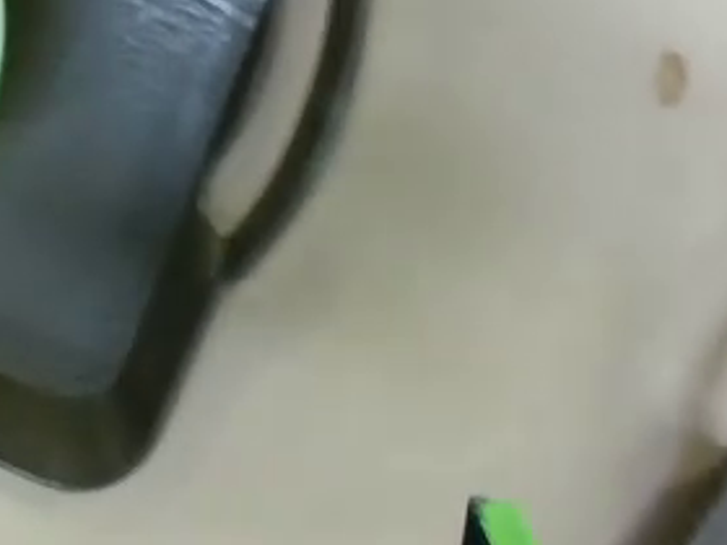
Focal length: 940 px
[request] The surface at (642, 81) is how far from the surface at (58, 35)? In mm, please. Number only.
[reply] 175
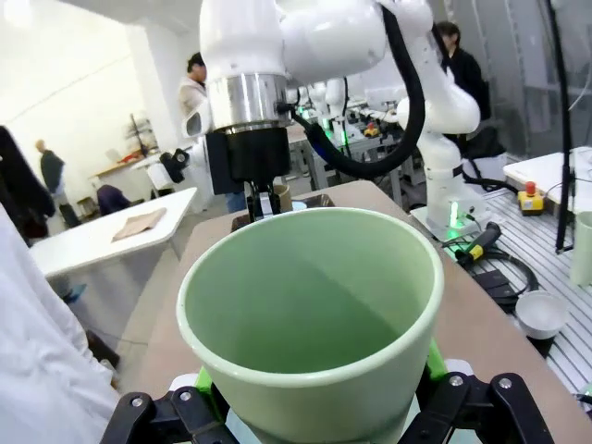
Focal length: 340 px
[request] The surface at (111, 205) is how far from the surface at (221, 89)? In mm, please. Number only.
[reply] 3759
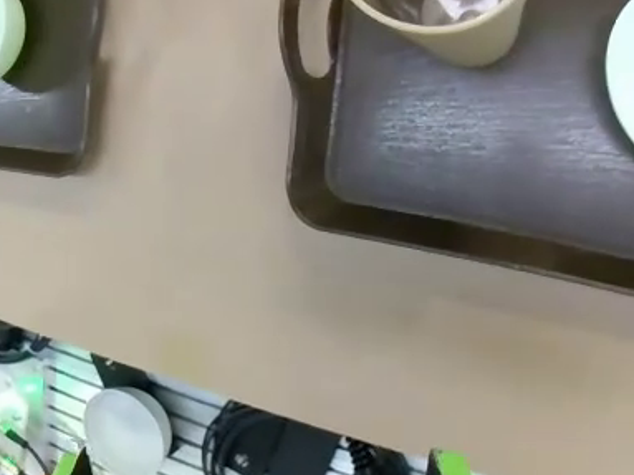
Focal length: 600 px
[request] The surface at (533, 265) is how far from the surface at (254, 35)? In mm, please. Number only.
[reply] 252
